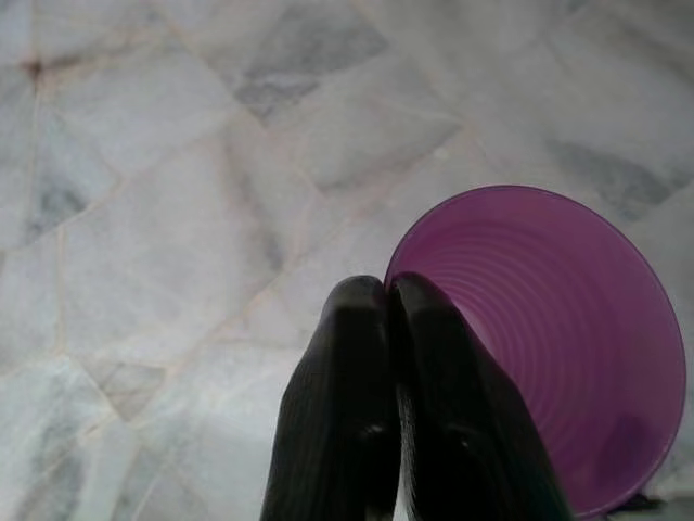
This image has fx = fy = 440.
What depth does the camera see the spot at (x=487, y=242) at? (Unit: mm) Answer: 128
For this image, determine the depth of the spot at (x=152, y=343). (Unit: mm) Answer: 695
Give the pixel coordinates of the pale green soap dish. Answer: Not in view.
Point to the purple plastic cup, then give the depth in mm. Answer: (x=564, y=338), 127 mm
